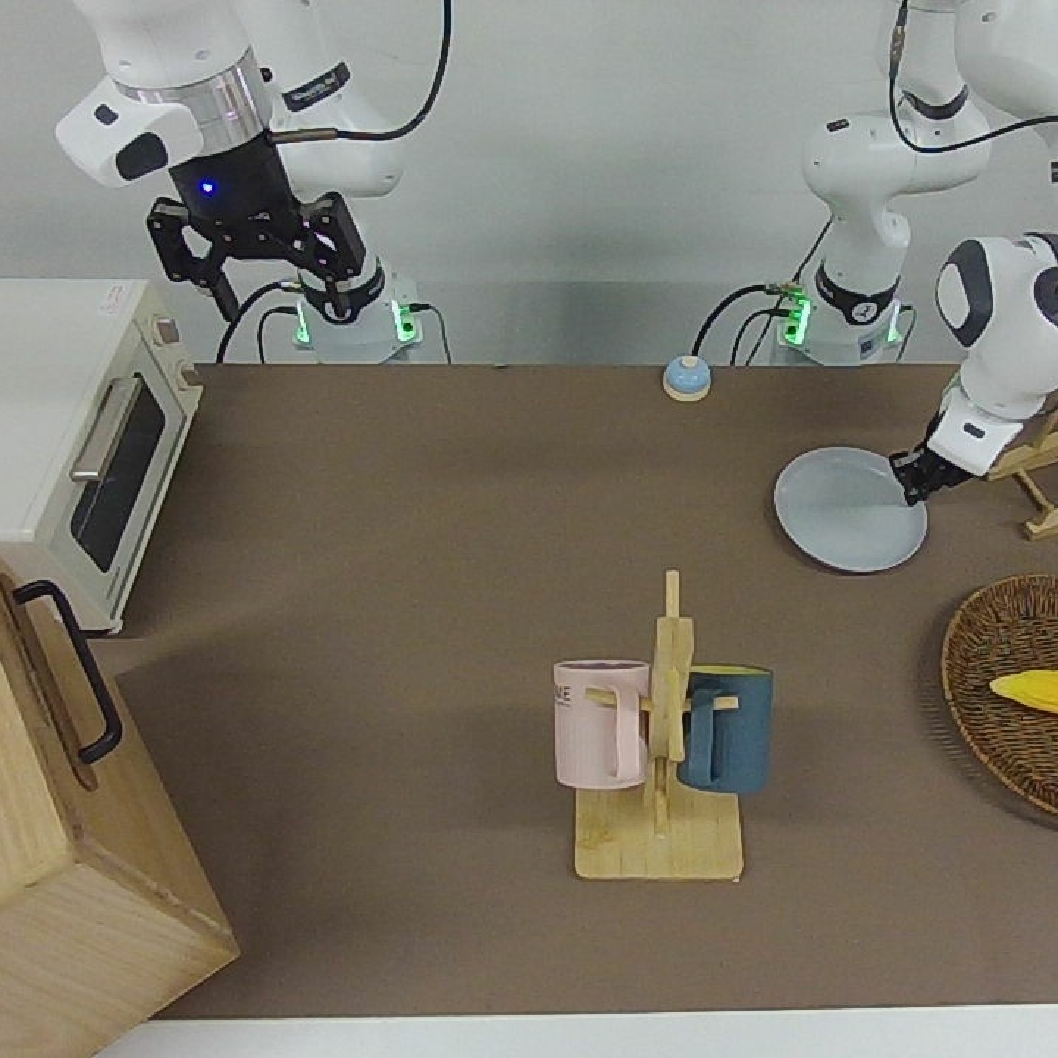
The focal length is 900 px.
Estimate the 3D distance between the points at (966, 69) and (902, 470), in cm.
41.0
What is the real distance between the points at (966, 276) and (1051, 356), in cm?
11.9
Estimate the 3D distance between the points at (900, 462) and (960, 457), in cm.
12.5
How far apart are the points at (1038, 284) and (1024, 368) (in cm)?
7.7
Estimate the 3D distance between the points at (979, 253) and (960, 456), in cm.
19.8
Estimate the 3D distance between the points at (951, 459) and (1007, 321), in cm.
14.6
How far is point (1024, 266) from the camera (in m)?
0.845
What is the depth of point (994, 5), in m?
0.820
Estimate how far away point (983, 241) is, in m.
0.888
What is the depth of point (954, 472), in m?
1.043
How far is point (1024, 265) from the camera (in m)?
0.848
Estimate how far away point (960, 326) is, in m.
0.895
